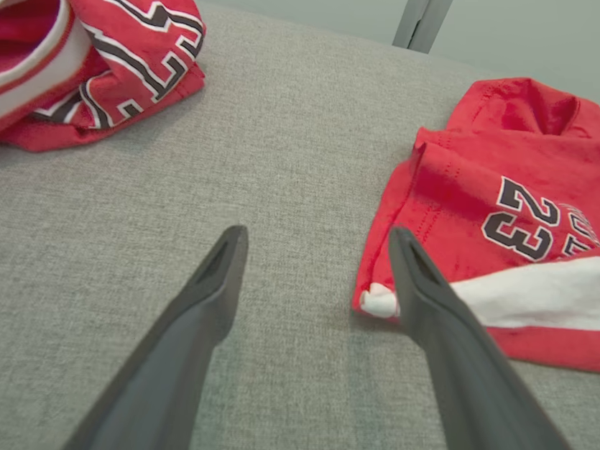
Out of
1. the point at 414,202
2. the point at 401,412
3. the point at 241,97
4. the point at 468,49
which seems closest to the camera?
the point at 401,412

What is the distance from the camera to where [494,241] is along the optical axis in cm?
16.9

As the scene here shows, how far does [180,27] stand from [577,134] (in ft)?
0.811

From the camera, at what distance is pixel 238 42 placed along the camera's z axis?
280 millimetres

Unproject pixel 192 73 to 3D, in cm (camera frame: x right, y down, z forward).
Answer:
(-6.3, -8.9, 20.6)

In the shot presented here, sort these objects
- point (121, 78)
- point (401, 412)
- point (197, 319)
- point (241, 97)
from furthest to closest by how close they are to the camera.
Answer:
1. point (241, 97)
2. point (121, 78)
3. point (401, 412)
4. point (197, 319)

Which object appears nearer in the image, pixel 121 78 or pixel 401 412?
pixel 401 412

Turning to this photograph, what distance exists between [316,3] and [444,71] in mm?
367

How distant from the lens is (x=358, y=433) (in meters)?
0.123

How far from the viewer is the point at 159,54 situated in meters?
0.167

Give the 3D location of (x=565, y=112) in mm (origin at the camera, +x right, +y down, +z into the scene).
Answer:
(181, -77, 231)

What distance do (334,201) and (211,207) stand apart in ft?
0.202

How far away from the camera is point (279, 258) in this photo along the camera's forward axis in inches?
6.15

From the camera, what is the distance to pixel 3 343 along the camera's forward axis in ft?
0.386

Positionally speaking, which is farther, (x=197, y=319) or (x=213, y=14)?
(x=213, y=14)

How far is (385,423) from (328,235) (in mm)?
81

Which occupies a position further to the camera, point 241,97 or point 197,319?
point 241,97

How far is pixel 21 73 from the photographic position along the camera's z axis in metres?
0.138

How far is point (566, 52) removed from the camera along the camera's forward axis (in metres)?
0.647

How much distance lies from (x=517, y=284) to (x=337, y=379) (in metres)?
0.083

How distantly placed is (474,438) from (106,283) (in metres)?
0.130

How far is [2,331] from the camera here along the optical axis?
0.120 metres

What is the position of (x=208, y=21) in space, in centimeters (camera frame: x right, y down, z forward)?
(-8.0, -17.7, 30.2)
